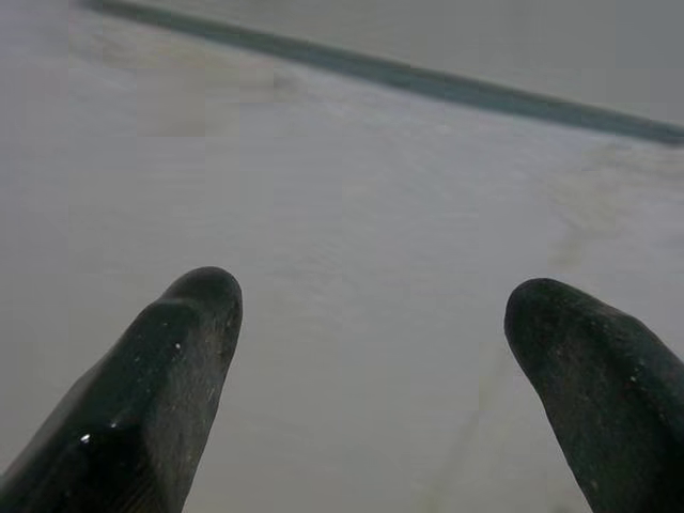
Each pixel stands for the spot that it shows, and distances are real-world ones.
[request] I'd like to know the distance between pixel 518,206 and pixel 305,184.
[reply] 12.1 cm
[request] From pixel 257,213, how far is pixel 20,72?
[reply] 13.0 cm
[request] Need the farther of pixel 305,184 and pixel 204,423 from the camera.
[reply] pixel 305,184
[request] Distance of pixel 518,206 from the lens?
[reply] 24.4 cm
[request] Guess how far pixel 626,391 is from the lens.
[reply] 6.3 cm
[request] Range to pixel 257,213?
[reply] 24.8 cm
[request] depth of pixel 20,72
[reply] 20.7 cm
